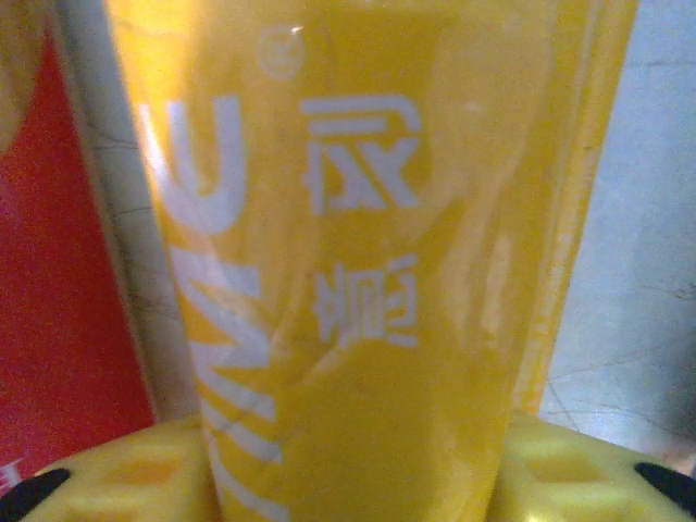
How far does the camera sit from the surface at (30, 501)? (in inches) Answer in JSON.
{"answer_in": 2}
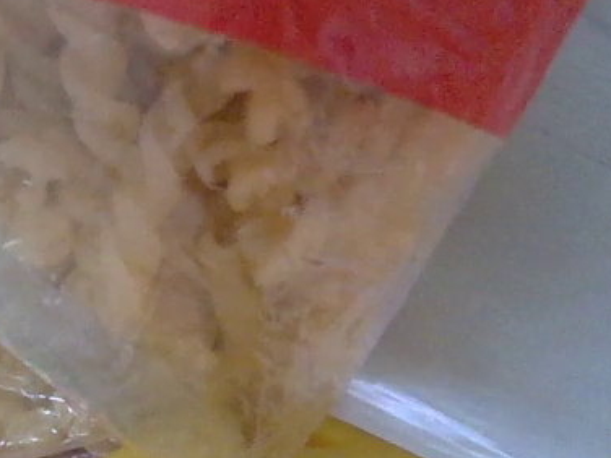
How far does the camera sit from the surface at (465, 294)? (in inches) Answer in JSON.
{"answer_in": 4}
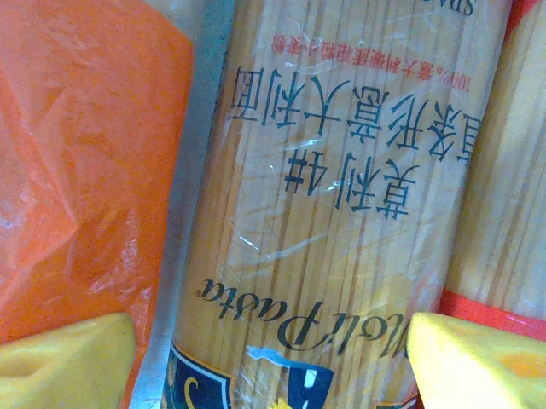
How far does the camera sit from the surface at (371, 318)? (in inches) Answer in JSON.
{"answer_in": 3}
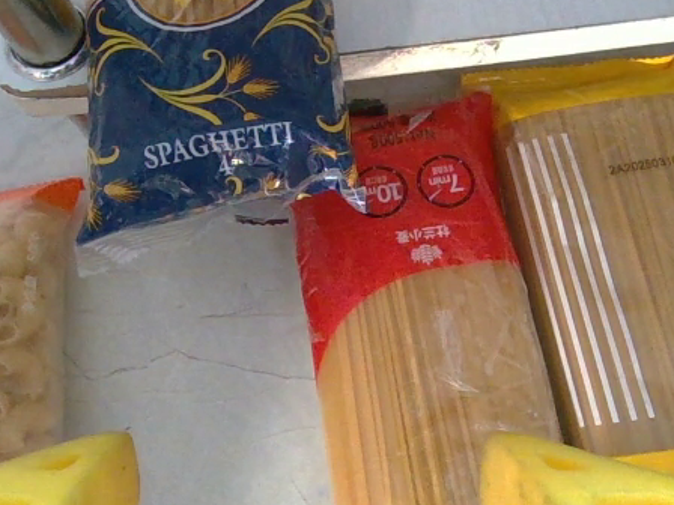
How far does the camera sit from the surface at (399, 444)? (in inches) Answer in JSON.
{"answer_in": 8}
